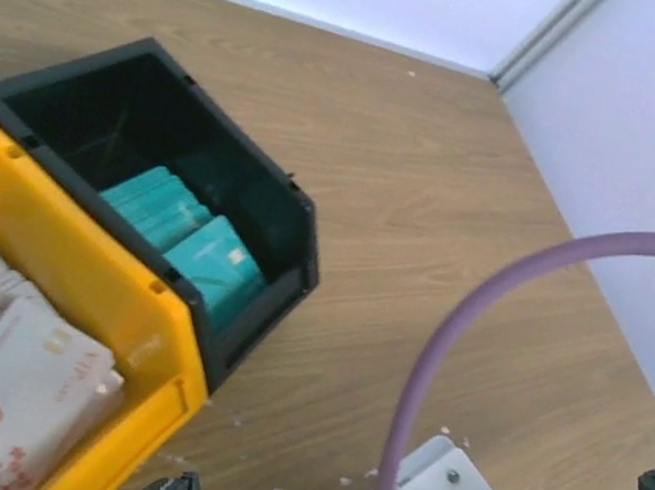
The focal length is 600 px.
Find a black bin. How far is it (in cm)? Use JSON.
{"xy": [103, 116], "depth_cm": 37.0}
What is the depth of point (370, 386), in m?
0.441
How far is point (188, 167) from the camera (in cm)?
39.3
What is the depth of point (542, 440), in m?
0.535
